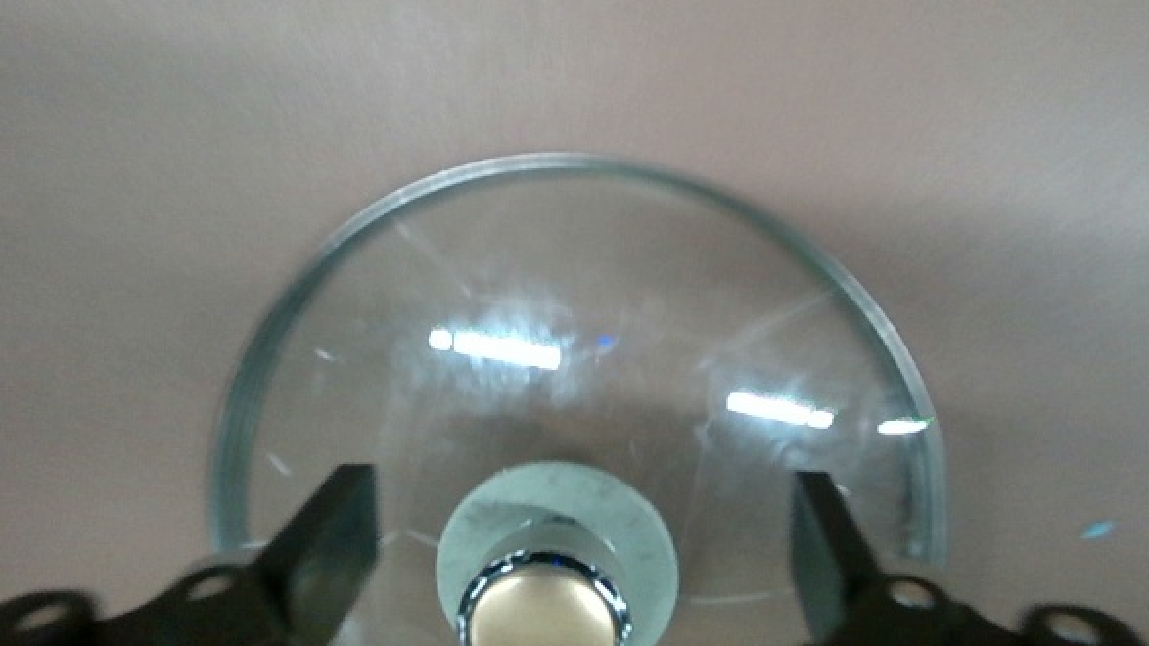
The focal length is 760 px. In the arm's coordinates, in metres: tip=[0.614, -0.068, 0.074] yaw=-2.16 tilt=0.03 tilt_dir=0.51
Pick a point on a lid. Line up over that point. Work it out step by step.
Lid: pixel (590, 337)
Going straight down, the gripper lands at: (608, 403)
Offset right in the image ≈ -0.006 m
Offset up in the image ≈ 0.023 m
Image right, in the arm's axes = (cos(yaw), sin(yaw)) = (cos(-2.16), sin(-2.16)) = (-0.556, -0.831)
Image up, in the arm's axes = (-sin(yaw), cos(yaw)) = (0.831, -0.556)
Move = offset right · image right + offset up · image up = -0.006 · (-0.556, -0.831) + 0.023 · (0.831, -0.556) = (0.022, -0.008) m
New position = tip + move = (0.614, -0.068) + (0.022, -0.008) = (0.636, -0.076) m
Length of the move = √(0.022² + (-0.008)²) = 0.023 m
Lined up before moving (within 0.02 m)? 0.023 ≥ 0.02, so no
